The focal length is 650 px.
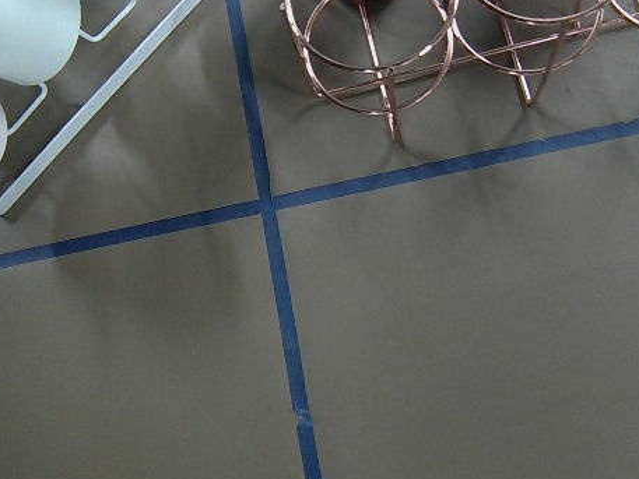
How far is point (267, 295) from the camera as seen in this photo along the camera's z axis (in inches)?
16.45

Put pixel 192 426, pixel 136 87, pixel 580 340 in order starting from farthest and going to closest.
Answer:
pixel 136 87, pixel 192 426, pixel 580 340

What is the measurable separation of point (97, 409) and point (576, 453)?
0.293 metres

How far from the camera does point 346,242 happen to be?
1.365ft

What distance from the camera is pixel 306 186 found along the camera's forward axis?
426 mm

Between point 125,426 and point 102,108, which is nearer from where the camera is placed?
point 125,426

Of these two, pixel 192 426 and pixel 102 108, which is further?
pixel 102 108

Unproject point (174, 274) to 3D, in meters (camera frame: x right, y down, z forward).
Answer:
(-0.095, 0.023, 0.429)

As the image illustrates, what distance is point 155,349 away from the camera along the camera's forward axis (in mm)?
423

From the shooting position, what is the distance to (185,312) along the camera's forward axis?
0.424m

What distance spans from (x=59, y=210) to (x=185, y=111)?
0.358ft

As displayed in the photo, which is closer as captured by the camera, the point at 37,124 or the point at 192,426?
the point at 192,426

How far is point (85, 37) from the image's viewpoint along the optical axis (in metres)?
0.459

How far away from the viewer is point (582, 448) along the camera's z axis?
0.377 meters

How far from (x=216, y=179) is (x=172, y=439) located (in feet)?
0.549

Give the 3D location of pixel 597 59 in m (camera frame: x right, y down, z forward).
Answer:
(0.180, -0.117, 0.412)

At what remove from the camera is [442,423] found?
0.390m

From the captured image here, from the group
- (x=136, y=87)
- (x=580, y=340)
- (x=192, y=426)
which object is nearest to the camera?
(x=580, y=340)

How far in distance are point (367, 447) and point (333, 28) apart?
274mm

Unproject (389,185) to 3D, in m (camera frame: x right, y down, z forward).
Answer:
(0.045, -0.035, 0.418)

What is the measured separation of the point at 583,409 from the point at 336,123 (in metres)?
0.233

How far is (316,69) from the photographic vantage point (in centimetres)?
43.8

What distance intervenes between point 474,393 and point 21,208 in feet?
1.064
